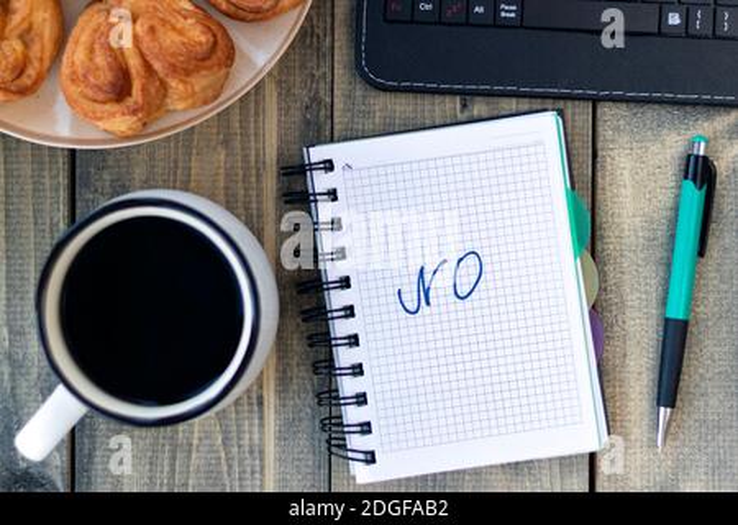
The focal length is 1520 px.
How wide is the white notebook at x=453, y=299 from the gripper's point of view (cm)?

11.1cm wide.

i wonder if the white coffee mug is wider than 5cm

yes

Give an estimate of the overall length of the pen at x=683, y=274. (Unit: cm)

Roughly 13.7cm at its longest.

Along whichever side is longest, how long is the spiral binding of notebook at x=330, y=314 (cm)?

13.0cm, roughly.

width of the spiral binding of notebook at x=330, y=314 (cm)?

It's about 2.2cm across.

